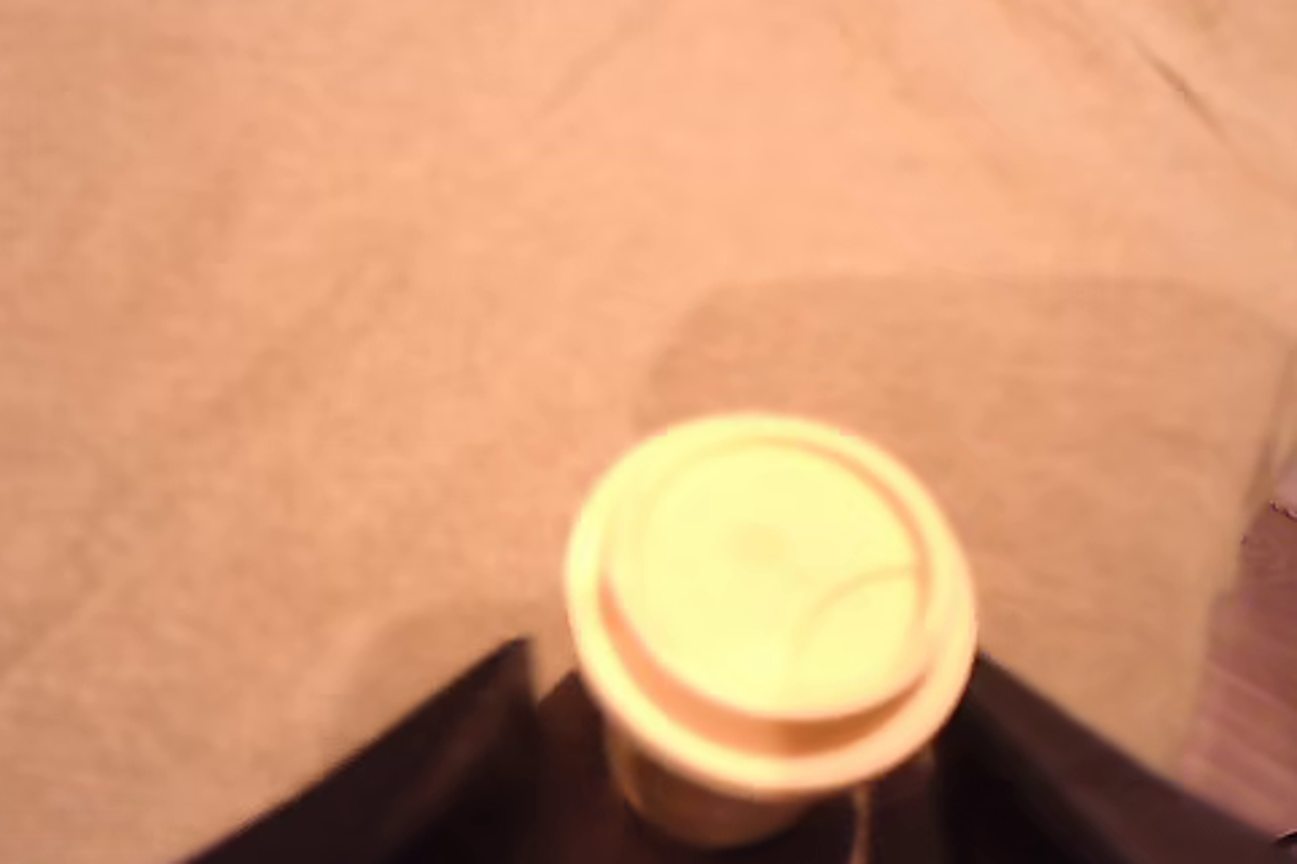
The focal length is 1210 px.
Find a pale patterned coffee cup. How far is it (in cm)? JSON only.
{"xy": [765, 574], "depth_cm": 10.2}
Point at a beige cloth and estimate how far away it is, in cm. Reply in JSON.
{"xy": [335, 138], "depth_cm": 18.1}
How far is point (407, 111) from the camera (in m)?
0.19
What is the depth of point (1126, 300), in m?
0.18
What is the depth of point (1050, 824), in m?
0.09
